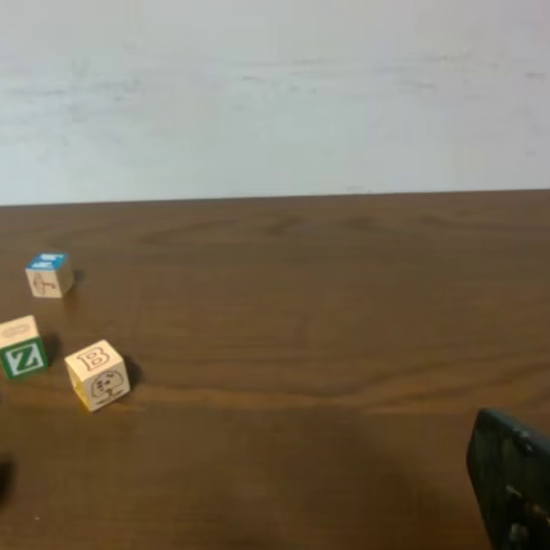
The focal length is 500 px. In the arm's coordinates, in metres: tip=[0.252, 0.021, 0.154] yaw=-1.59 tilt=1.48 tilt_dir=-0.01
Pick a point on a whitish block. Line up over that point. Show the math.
Whitish block: at (98, 368)
Going straight down, the gripper lands: below the image
Error right in the image ~ -0.088 m
Error up in the image ~ 0.181 m
Image right, in the arm's axes = (cos(yaw), sin(yaw)) = (cos(-1.59), sin(-1.59)) = (-0.019, -1.000)
Image up, in the arm's axes = (-sin(yaw), cos(yaw)) = (1.000, -0.019)
Move = error right * image right + error up * image up = -0.088 * (-0.019, -1.000) + 0.181 * (1.000, -0.019) = (0.183, 0.085) m
New position = tip + move = (0.252, 0.021) + (0.183, 0.085) = (0.435, 0.106) m
Length of the move = sqrt(0.183**2 + 0.085**2) = 0.202 m
Lined up before moving (within 0.02 m)? 0.202 >= 0.02, so no
